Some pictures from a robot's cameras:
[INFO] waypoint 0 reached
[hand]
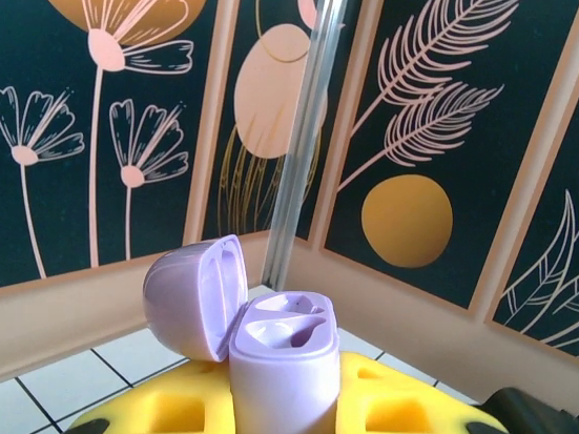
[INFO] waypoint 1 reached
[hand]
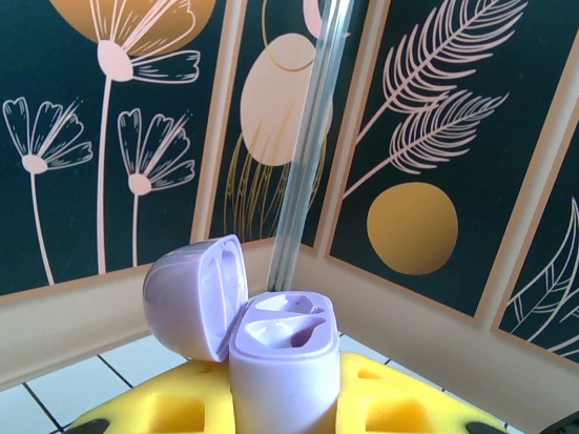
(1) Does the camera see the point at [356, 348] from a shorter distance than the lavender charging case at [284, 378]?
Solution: no
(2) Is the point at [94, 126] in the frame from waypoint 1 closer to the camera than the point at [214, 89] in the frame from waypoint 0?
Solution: yes
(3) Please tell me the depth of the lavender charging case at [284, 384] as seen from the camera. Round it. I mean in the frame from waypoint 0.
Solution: 7 centimetres
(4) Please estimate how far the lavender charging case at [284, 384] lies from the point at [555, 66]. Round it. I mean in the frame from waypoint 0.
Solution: 74 centimetres
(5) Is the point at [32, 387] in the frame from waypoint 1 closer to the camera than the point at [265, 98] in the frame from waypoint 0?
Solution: yes
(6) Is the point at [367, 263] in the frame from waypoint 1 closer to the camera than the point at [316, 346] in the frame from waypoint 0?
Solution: no
